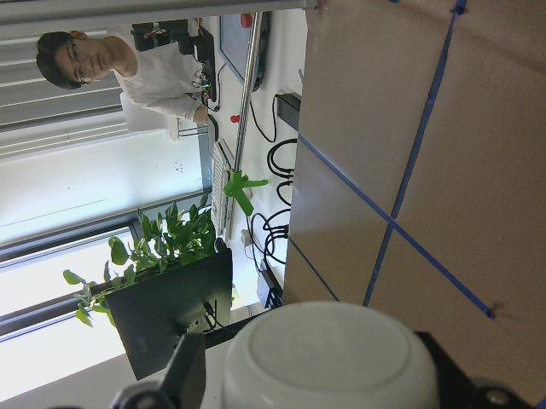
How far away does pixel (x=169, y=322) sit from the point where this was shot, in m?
1.067 metres
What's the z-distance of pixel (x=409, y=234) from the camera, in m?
0.489 metres
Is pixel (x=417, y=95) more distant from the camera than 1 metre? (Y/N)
N
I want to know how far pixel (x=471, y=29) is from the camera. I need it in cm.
34.4 centimetres
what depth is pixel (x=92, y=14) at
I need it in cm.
39.5 centimetres
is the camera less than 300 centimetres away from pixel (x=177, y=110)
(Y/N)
Y
